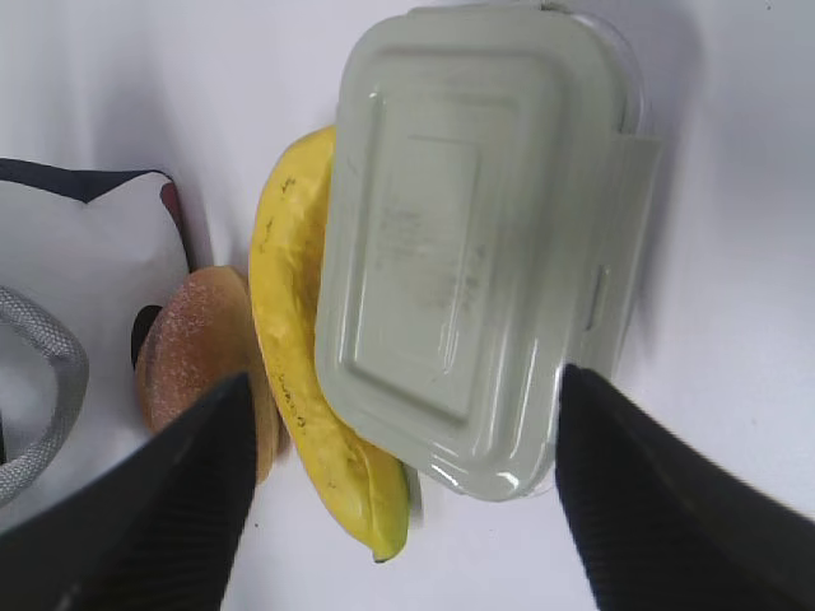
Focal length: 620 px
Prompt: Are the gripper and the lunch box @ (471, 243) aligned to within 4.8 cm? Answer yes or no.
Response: Yes

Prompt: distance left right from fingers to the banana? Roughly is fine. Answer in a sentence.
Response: The side offset from the fingertips to the banana works out to 4 cm left.

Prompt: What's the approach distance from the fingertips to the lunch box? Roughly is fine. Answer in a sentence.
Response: Measured along the approach axis, the fingertips are short of the lunch box by 7 cm.

